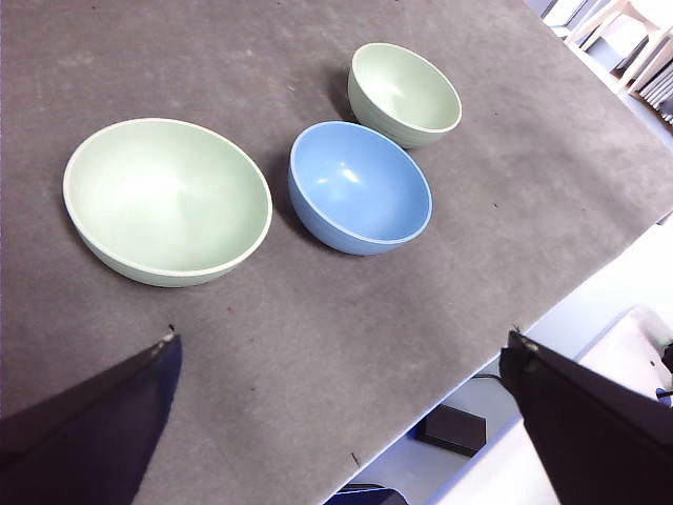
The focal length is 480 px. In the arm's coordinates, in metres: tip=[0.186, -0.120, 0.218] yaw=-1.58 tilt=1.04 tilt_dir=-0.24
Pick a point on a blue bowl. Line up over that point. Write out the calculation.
Blue bowl: pixel (361, 195)
Spot straight below the gripper: (218, 492)
Gap right in the picture ≈ 0.098 m
Gap up in the picture ≈ 0.272 m
Picture right, in the arm's axes = (cos(yaw), sin(yaw)) = (cos(-1.58), sin(-1.58)) = (-0.009, -1.000)
Picture up, in the arm's axes = (-sin(yaw), cos(yaw)) = (1.000, -0.009)
Move = gap right × picture right + gap up × picture up = 0.098 × (-0.009, -1.000) + 0.272 × (1.000, -0.009) = (0.271, -0.100) m
Target = tip + move = (0.186, -0.120) + (0.271, -0.100) = (0.457, -0.220) m
Distance to move = √(0.271² + (-0.100)²) = 0.289 m
Lined up before moving (within 0.02 m)? 0.289 ≥ 0.02, so no
